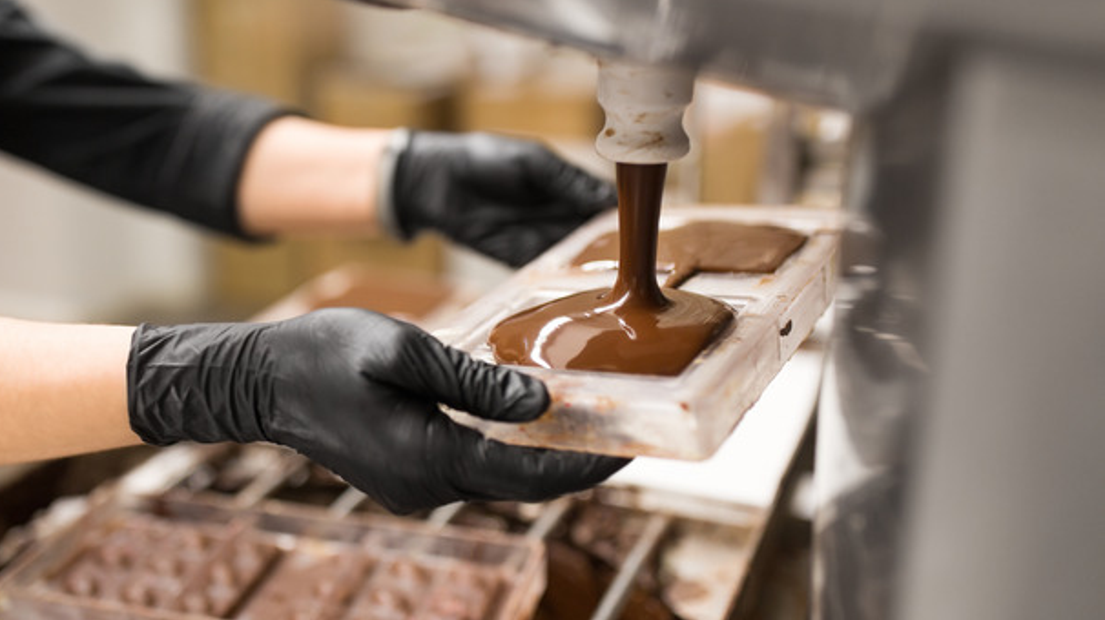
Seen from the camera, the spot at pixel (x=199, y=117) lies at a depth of one hundred three centimetres.
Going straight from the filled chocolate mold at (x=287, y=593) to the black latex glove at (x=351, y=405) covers twenty-five centimetres.
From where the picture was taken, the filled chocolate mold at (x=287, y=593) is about eighty-three centimetres away.
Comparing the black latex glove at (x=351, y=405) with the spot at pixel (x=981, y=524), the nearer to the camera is the spot at pixel (x=981, y=524).
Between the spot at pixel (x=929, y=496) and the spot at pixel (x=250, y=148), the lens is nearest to the spot at pixel (x=929, y=496).
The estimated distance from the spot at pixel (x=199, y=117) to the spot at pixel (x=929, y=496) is sixty-three centimetres.
